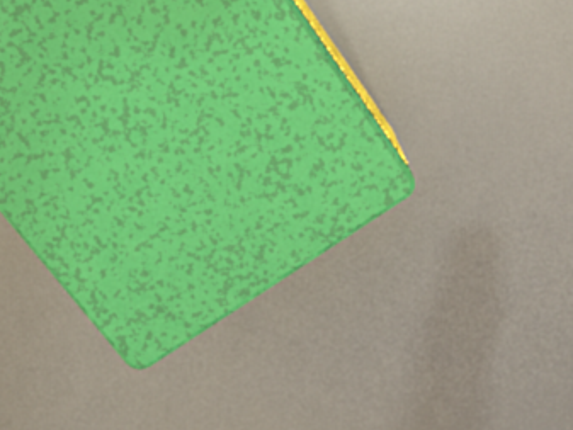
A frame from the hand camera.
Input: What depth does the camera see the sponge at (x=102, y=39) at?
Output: Approx. 0.145 m
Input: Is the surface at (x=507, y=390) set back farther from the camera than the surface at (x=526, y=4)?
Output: Yep
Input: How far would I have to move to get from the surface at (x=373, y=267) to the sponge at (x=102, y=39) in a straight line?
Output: Approx. 0.074 m
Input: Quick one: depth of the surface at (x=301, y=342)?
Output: Approx. 0.197 m
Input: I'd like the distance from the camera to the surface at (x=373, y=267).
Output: Approx. 0.192 m
